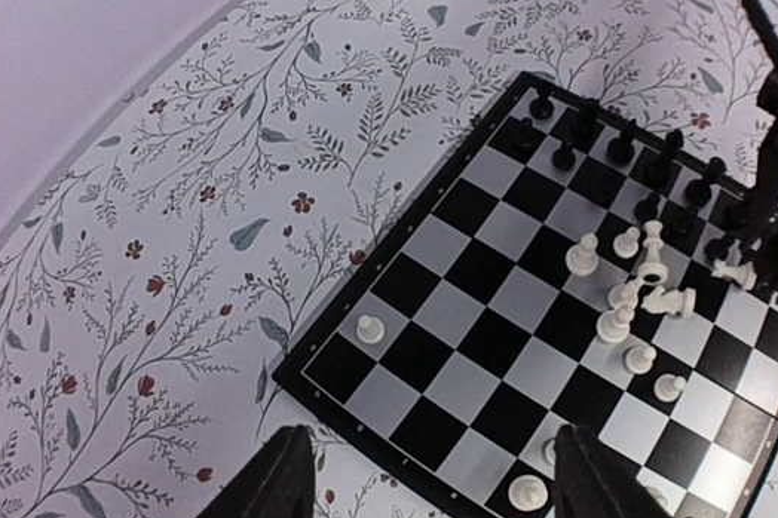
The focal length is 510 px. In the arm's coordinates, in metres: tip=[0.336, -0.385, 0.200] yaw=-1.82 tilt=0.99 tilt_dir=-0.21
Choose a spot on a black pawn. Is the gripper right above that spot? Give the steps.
Black pawn: pixel (619, 149)
Spot straight below the gripper: (452, 464)
Offset right in the image ≈ 0.117 m
Offset up in the image ≈ 0.193 m
Image right, in the arm's axes = (cos(yaw), sin(yaw)) = (cos(-1.82), sin(-1.82)) = (-0.247, -0.969)
Image up, in the arm's axes = (-sin(yaw), cos(yaw)) = (0.969, -0.247)
Move = offset right × image right + offset up × image up = 0.117 × (-0.247, -0.969) + 0.193 × (0.969, -0.247) = (0.158, -0.161) m
Goal = tip + move = (0.336, -0.385) + (0.158, -0.161) = (0.494, -0.546) m
Length of the move = √(0.158² + (-0.161)²) = 0.226 m
Lined up (within 0.02 m)? 0.226 ≥ 0.02, so no
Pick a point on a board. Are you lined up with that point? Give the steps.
Board: pixel (490, 358)
Spot straight below the gripper: (452, 464)
Offset right in the image ≈ 0.021 m
Offset up in the image ≈ 0.059 m
Image right, in the arm's axes = (cos(yaw), sin(yaw)) = (cos(-1.82), sin(-1.82)) = (-0.247, -0.969)
Image up, in the arm's axes = (-sin(yaw), cos(yaw)) = (0.969, -0.247)
Move = offset right × image right + offset up × image up = 0.021 × (-0.247, -0.969) + 0.059 × (0.969, -0.247) = (0.052, -0.035) m
Goal = tip + move = (0.336, -0.385) + (0.052, -0.035) = (0.388, -0.420) m
Length of the move = √(0.052² + (-0.035)²) = 0.063 m
Lined up (within 0.02 m)? 0.063 ≥ 0.02, so no
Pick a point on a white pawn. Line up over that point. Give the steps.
White pawn: pixel (582, 254)
Spot straight below the gripper: (452, 464)
Offset right in the image ≈ 0.076 m
Offset up in the image ≈ 0.111 m
Image right, in the arm's axes = (cos(yaw), sin(yaw)) = (cos(-1.82), sin(-1.82)) = (-0.247, -0.969)
Image up, in the arm's axes = (-sin(yaw), cos(yaw)) = (0.969, -0.247)
Move = offset right × image right + offset up × image up = 0.076 × (-0.247, -0.969) + 0.111 × (0.969, -0.247) = (0.089, -0.101) m
Goal = tip + move = (0.336, -0.385) + (0.089, -0.101) = (0.425, -0.486) m
Length of the move = √(0.089² + (-0.101)²) = 0.135 m
Lined up before the move (within 0.02 m)? 0.135 ≥ 0.02, so no
